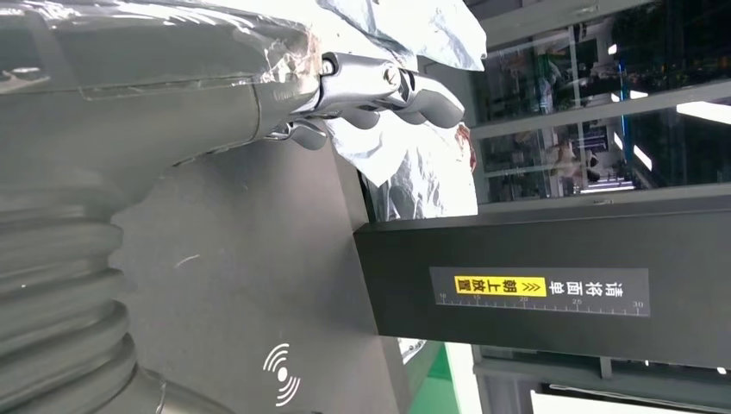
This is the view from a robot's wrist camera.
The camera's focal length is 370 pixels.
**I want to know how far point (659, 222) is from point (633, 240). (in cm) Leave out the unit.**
2.5

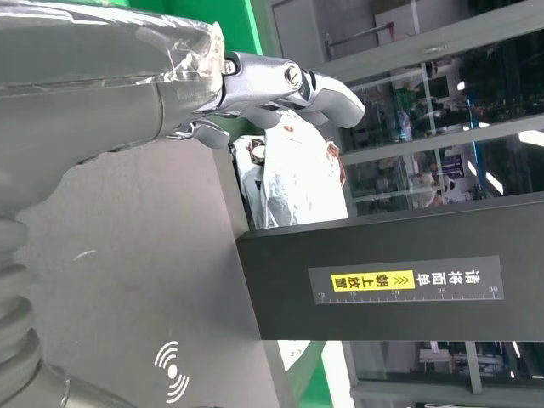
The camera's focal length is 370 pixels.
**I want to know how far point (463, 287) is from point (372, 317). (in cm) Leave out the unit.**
10.7

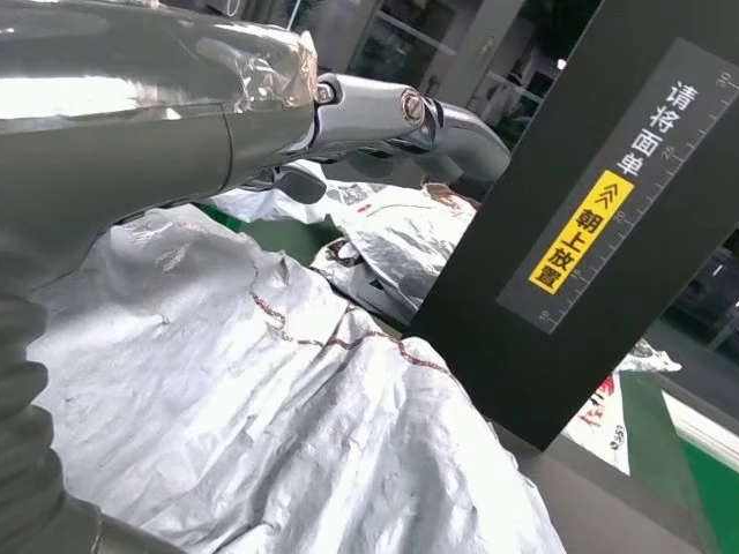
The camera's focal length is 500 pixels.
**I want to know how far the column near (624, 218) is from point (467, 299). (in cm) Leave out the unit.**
12.5

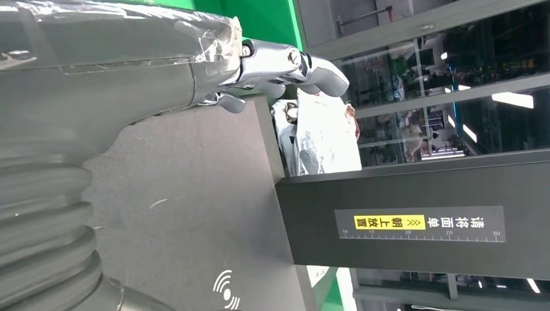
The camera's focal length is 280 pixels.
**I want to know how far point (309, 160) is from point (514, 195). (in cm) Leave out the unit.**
29.7

